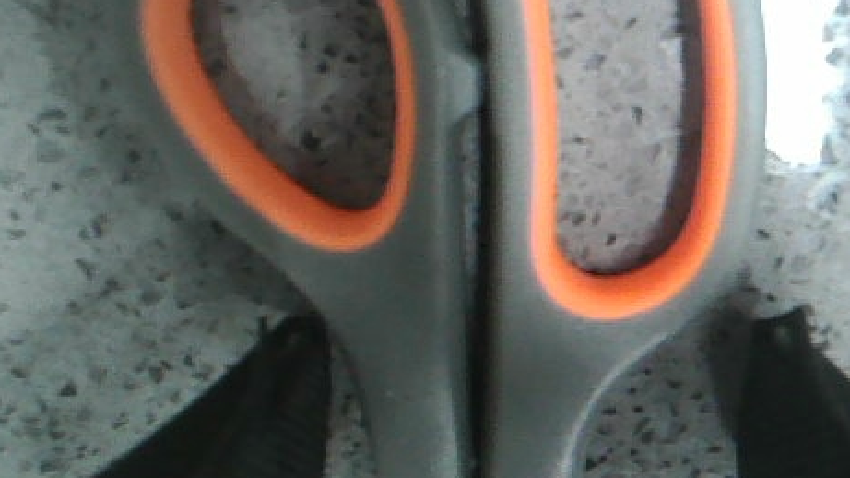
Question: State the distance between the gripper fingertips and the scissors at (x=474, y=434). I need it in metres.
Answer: 0.013 m

